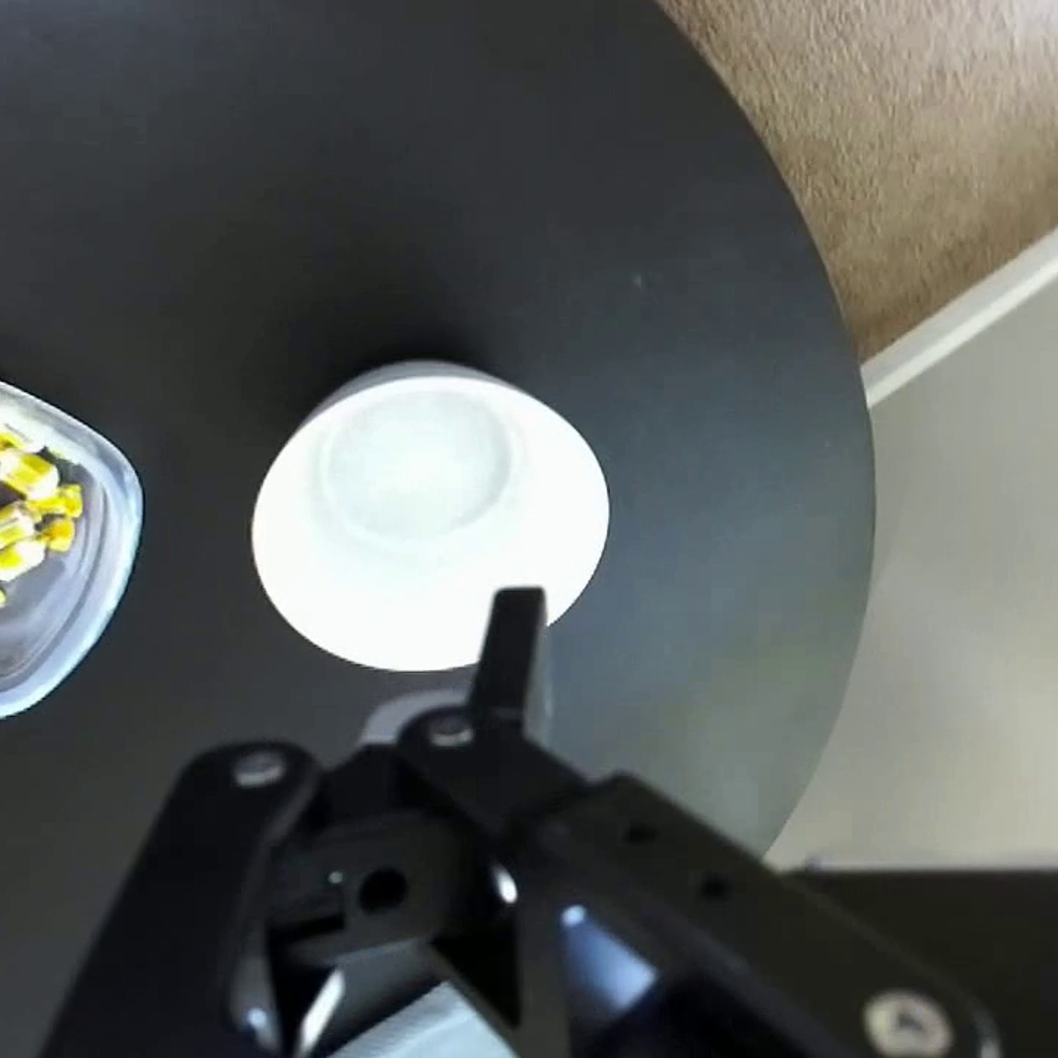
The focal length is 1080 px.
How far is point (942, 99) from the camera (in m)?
1.154
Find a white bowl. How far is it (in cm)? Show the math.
Location: (435, 490)
Edges: (282, 450), (576, 597)
Size in pixels = √((576 - 282)² + (597 - 450)²) = 329 px
True size ≈ 16.1 cm
Depth = focal length · true size / size in pixels = 1080 · 16.1 / 329 = 52.9 cm
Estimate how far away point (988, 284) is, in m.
1.256
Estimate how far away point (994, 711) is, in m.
0.918
